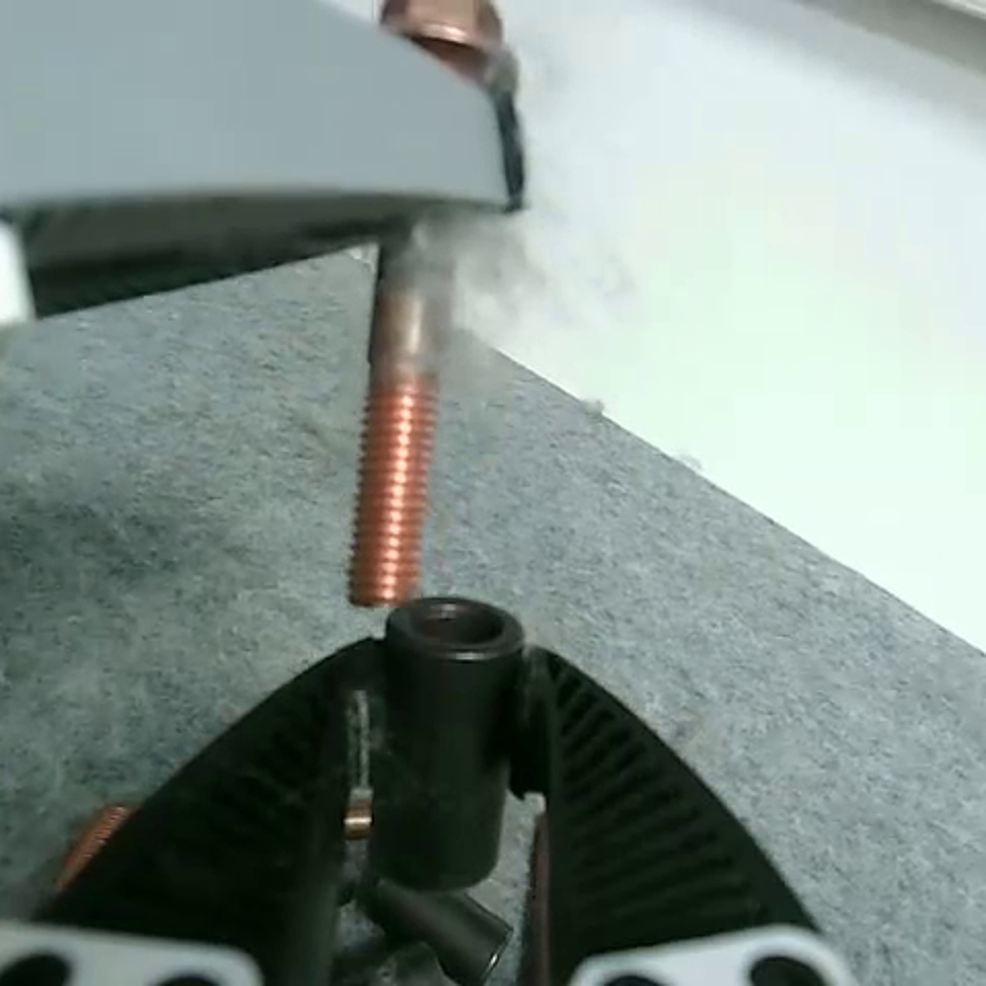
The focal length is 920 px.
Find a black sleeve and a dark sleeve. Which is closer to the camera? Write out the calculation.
Black sleeve: at (448, 728), depth ≈ 11.9 cm
Dark sleeve: at (454, 931), depth ≈ 22.0 cm
Comparison: 11.9 < 22.0
Answer: black sleeve
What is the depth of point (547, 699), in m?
0.116
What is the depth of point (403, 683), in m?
0.119
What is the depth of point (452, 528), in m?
0.381
